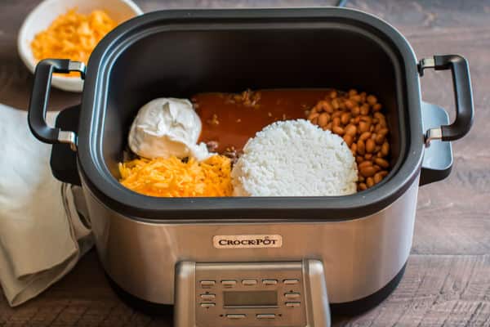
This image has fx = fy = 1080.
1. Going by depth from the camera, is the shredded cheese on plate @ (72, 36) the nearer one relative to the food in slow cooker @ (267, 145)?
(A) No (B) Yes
A
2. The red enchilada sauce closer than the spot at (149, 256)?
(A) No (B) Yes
A
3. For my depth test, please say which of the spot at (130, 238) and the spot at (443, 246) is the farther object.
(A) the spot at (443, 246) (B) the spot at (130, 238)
A
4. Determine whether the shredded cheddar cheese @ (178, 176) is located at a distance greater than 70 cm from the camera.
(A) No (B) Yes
B
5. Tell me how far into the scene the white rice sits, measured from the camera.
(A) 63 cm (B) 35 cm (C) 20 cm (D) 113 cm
D
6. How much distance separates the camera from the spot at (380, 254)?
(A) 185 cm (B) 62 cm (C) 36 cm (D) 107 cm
D
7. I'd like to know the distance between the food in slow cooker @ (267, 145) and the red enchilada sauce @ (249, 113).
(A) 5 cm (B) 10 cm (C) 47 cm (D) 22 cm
B
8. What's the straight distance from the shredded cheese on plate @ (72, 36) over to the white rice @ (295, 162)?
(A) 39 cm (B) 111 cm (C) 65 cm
A
